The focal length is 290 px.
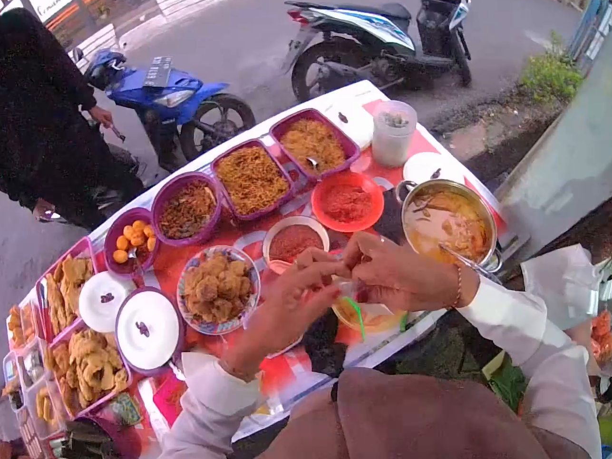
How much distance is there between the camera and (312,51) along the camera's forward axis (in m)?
1.53

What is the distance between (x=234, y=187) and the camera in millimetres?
849

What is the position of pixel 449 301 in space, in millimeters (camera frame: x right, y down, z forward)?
(157, 76, 285)

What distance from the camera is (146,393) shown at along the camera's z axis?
25.00 inches

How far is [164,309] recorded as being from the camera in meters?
0.67

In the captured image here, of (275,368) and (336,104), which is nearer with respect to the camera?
(275,368)

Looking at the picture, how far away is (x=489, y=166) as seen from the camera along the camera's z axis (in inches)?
84.87

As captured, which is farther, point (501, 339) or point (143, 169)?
point (143, 169)

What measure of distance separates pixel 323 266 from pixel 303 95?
1.66 m

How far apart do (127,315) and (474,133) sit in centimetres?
240.9

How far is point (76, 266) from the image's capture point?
0.77 m

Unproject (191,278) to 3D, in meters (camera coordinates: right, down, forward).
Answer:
(-0.274, 0.113, 0.651)

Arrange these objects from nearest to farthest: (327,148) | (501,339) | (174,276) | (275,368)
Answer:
(501,339), (275,368), (174,276), (327,148)

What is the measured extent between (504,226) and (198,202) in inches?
35.31

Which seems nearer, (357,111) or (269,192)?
(269,192)

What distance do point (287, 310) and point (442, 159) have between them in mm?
861

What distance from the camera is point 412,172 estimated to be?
93.9cm

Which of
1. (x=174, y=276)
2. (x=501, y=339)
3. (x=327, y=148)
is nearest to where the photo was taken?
(x=501, y=339)

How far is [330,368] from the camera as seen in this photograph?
0.65 m

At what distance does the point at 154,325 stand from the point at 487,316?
0.72 m

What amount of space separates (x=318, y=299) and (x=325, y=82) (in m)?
1.64

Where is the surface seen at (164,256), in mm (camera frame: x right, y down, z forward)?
(-444, 76, 839)

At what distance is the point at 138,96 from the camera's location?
1022mm
